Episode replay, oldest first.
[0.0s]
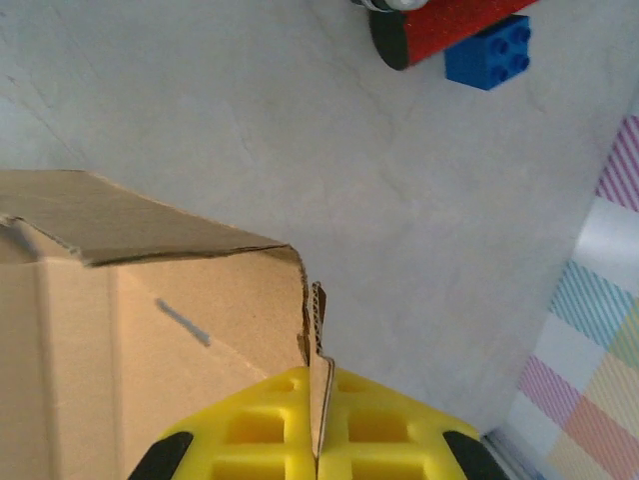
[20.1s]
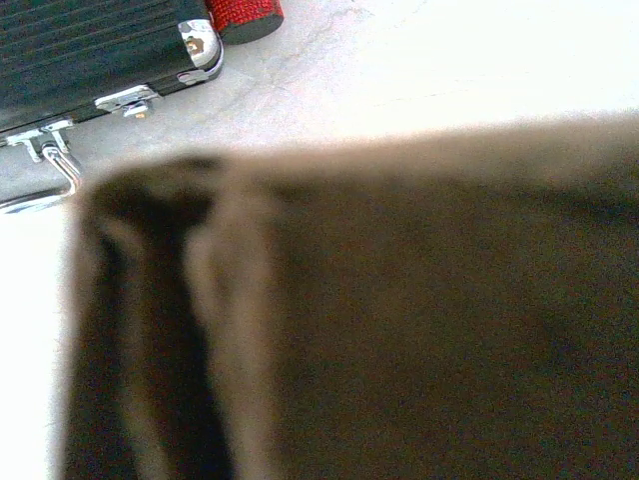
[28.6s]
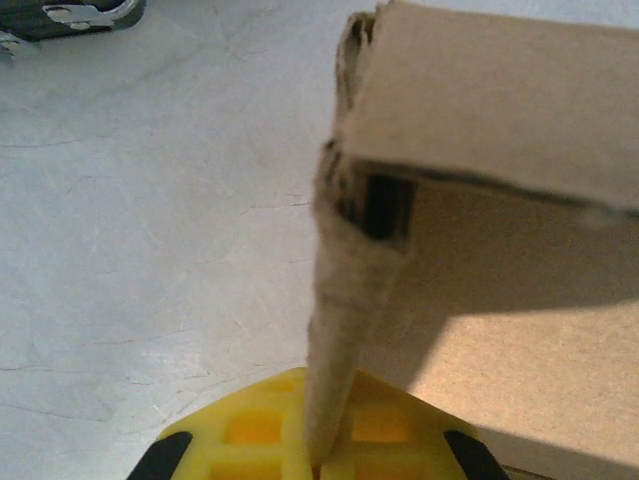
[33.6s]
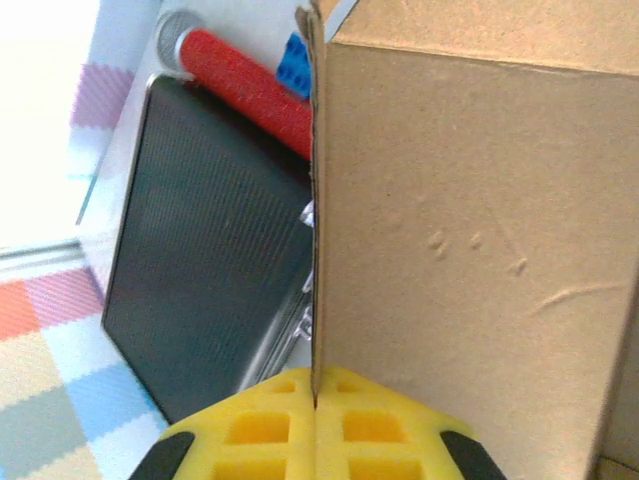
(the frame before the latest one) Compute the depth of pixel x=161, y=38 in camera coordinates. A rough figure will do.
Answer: 15 centimetres.
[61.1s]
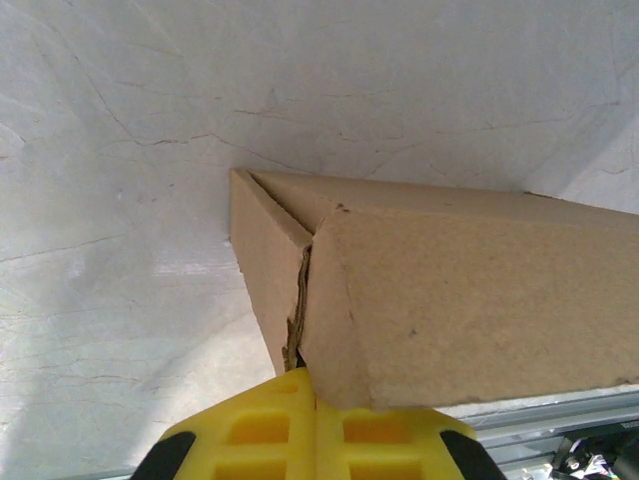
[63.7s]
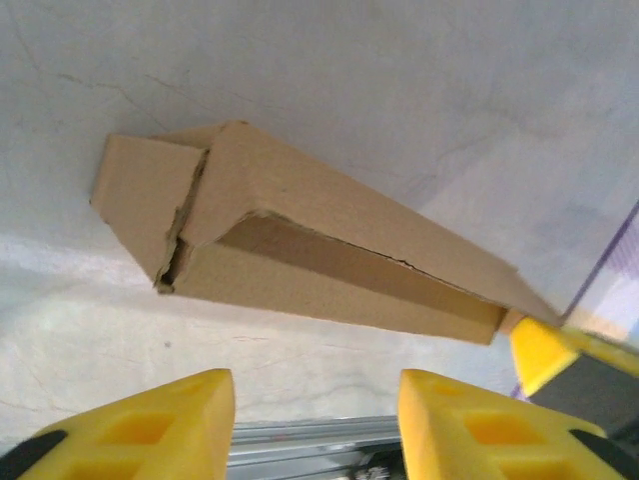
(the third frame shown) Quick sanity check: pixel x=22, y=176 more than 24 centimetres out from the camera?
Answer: no
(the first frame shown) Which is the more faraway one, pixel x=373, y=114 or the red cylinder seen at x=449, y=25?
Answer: That would be pixel x=373, y=114.
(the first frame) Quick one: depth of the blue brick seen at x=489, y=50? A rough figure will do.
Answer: About 22 centimetres from the camera.
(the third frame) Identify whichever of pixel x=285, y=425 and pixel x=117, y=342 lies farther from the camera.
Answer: It would be pixel x=117, y=342.
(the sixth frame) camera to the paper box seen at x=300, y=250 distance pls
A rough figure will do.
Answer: It's 12 centimetres away.
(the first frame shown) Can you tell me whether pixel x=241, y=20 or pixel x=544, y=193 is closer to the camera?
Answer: Pixel x=241, y=20 is in front.
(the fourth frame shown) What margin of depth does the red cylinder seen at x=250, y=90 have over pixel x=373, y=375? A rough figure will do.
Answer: About 15 centimetres.
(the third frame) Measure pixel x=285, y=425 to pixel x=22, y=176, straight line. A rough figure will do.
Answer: Roughly 15 centimetres in a straight line.
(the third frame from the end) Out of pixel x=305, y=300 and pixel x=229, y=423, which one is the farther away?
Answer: Pixel x=305, y=300 is further.
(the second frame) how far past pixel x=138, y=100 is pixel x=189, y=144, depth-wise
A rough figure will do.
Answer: About 4 centimetres.
